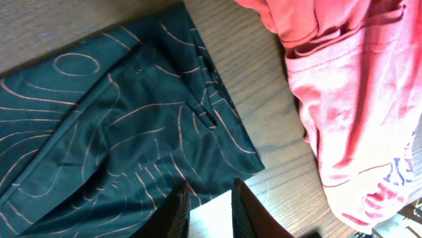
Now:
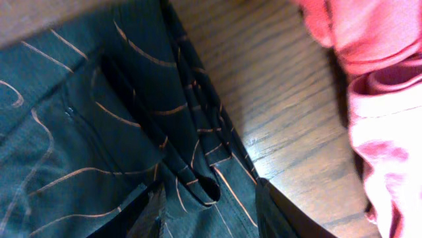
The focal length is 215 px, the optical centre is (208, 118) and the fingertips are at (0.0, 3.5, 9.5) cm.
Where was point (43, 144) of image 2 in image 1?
[114, 95]
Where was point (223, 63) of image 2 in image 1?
[216, 43]
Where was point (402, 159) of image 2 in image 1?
[317, 96]
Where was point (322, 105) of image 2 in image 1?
[273, 68]
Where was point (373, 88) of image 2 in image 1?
[296, 55]
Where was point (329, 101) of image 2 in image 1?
[277, 66]
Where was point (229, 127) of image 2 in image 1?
[220, 83]
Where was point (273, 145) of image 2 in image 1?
[247, 94]
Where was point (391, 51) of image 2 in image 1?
[303, 35]
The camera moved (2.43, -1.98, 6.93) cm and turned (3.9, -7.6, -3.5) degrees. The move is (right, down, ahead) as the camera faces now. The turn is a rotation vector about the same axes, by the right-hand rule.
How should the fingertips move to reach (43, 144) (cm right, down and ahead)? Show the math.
Same point in image 1: (114, 95)
Lens distortion: small
Corrected for the turn = (114, 95) rotated by (-3.9, 7.6, 3.5) degrees = (148, 106)
Disparity in x = 148 - 43 = 105 px
Pixels from centre = 148 - 208 = -60 px
Depth = (focal length * move right - pixels from centre * move ahead) / disparity = (215 * 2.43 - (-60) * 6.93) / 105 = (522.45 - (-415.8)) / 105 = 938.25 / 105 = 8.9 cm
Right of the camera = (x - centre x) * depth / focal length = (43 - 208) * 8.9 / 215 = -6.8 cm
Down from the camera = (y - centre y) * depth / focal length = (144 - 118) * 8.9 / 215 = 1.1 cm
From the fingertips = (right, down, depth) - fingertips = (-6.8, 1.1, 8.9) - (0.0, 3.5, 9.5) = (-6.8, -2.4, -0.6) cm
Between the fingers? no
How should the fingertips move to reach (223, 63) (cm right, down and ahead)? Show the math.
Same point in image 1: (216, 43)
Lens distortion: small
Corrected for the turn = (216, 43) rotated by (-3.9, 7.6, 3.5) degrees = (249, 60)
Disparity in x = 249 - 223 = 26 px
Pixels from centre = 249 - 208 = 41 px
Depth = (focal length * move right - pixels from centre * move ahead) / disparity = (215 * 2.43 - 41 * 6.93) / 26 = (522.45 - 284.13) / 26 = 238.32 / 26 = 9.2 cm
Right of the camera = (x - centre x) * depth / focal length = (223 - 208) * 9.2 / 215 = 0.6 cm
Down from the camera = (y - centre y) * depth / focal length = (63 - 118) * 9.2 / 215 = -2.4 cm
From the fingertips = (right, down, depth) - fingertips = (0.6, -2.4, 9.2) - (0.0, 3.5, 9.5) = (0.6, -5.9, -0.3) cm
Between the fingers? no
